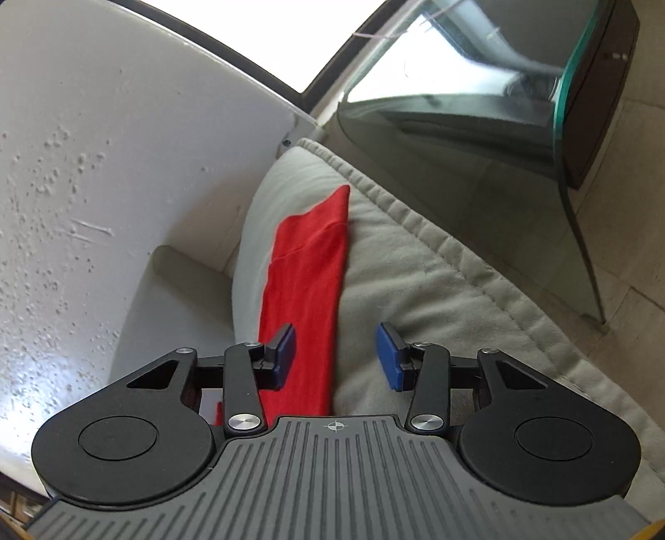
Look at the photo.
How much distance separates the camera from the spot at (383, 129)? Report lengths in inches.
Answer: 19.5 in, roughly.
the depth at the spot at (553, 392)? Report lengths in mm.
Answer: Roughly 61 mm.
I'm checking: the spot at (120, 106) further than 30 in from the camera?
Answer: No
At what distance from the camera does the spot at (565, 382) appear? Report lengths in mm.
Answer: Around 90 mm.
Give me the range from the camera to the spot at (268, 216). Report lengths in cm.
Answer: It's 33.2 cm away.
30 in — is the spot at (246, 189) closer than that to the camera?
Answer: Yes
